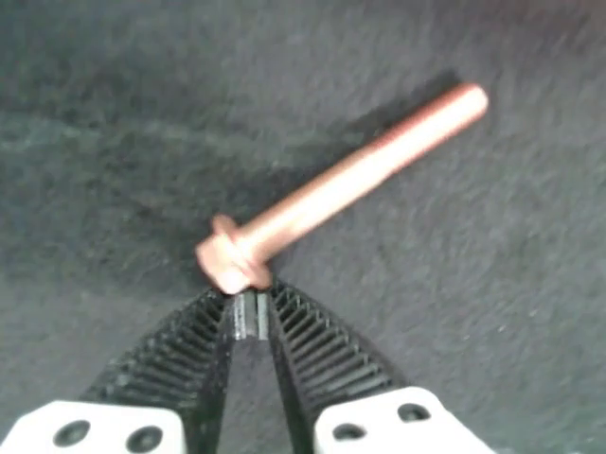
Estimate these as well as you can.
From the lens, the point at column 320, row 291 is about 15.3 cm away.
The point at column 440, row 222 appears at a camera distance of 14.9 cm.
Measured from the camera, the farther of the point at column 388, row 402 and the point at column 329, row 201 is the point at column 329, row 201.
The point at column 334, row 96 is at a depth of 13.6 cm.
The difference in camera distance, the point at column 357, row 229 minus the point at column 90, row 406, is 7.2 cm.
